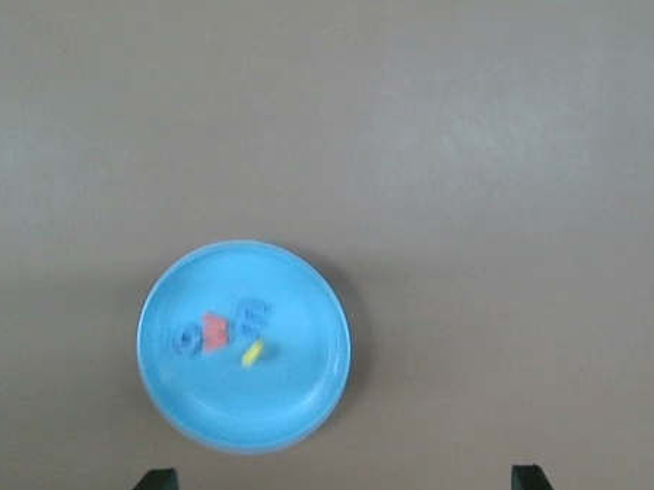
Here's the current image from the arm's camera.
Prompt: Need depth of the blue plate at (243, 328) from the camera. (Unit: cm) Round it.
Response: Looks like 53 cm.

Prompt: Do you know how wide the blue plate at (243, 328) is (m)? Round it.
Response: Somewhere near 0.20 m.

